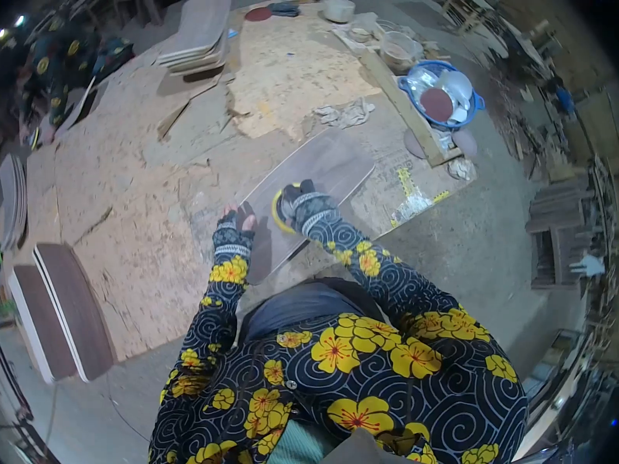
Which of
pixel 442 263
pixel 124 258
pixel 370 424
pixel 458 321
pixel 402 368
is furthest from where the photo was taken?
pixel 442 263

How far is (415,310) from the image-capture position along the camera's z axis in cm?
33.5

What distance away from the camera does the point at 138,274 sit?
58.2 centimetres

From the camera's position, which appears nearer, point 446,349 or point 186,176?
point 446,349

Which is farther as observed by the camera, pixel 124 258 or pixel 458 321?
pixel 124 258

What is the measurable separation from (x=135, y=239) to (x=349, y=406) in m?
0.715

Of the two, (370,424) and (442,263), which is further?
(442,263)

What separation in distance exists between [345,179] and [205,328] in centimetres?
47.8

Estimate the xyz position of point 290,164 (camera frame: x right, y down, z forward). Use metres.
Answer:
(-0.046, -0.173, 0.590)

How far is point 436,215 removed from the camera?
1556mm

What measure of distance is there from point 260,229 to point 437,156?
0.590m

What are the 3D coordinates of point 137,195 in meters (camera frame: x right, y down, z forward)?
(-0.532, -0.123, 0.597)

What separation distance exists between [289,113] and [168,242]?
0.531 meters

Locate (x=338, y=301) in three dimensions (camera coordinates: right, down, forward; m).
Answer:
(0.057, 0.134, 0.449)

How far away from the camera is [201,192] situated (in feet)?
2.027

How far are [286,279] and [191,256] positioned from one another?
0.280m

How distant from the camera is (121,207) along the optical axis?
58.8cm

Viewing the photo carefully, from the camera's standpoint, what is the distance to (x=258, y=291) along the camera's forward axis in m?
0.622

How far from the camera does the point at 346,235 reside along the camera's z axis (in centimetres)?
42.8

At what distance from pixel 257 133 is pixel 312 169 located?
0.222 m

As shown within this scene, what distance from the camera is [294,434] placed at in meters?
0.156

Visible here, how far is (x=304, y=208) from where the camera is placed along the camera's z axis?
459mm

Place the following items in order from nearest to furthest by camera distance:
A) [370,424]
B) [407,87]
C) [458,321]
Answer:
[370,424] → [458,321] → [407,87]
